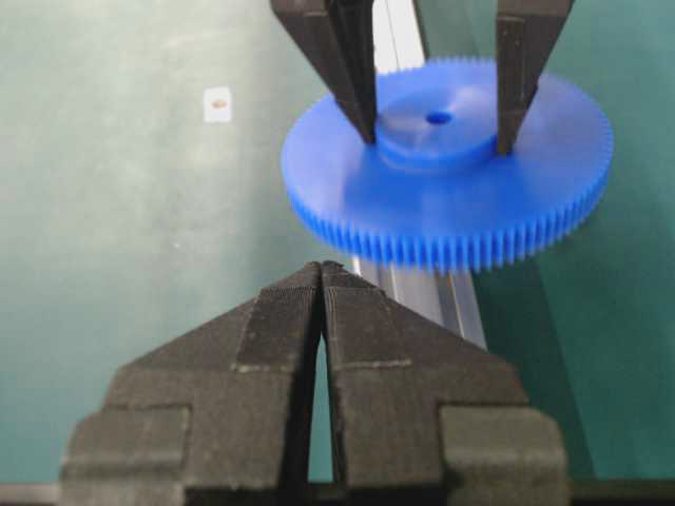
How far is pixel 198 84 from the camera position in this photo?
0.47 meters

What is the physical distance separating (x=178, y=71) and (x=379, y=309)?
1.358 feet

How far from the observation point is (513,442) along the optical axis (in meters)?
0.08

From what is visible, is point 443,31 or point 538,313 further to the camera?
point 443,31

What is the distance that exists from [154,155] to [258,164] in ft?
0.23

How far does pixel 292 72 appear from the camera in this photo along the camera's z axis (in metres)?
0.48

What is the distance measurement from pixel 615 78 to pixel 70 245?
365mm

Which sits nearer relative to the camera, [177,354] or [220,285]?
[177,354]

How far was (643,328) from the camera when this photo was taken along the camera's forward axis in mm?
359

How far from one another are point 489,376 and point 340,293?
4.5cm

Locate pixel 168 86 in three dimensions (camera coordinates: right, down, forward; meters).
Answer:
(-0.115, -0.122, 0.476)

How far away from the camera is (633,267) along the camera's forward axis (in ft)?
1.24

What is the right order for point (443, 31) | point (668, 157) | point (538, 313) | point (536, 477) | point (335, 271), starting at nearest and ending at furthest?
1. point (536, 477)
2. point (335, 271)
3. point (538, 313)
4. point (668, 157)
5. point (443, 31)

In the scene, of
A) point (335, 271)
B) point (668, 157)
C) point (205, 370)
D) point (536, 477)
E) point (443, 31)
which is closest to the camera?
point (536, 477)

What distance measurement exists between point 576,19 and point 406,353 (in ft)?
1.53

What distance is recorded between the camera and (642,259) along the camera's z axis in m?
0.38

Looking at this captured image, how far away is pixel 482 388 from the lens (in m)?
0.08

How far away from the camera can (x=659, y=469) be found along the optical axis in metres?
0.32

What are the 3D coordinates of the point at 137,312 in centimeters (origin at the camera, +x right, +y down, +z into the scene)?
(-10.9, 2.8, 38.2)

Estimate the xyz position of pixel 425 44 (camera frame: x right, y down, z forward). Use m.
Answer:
(0.064, -0.152, 0.477)

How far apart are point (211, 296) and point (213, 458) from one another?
1.019ft

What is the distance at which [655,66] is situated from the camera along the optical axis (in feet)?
1.50

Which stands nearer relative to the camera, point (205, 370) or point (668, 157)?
point (205, 370)
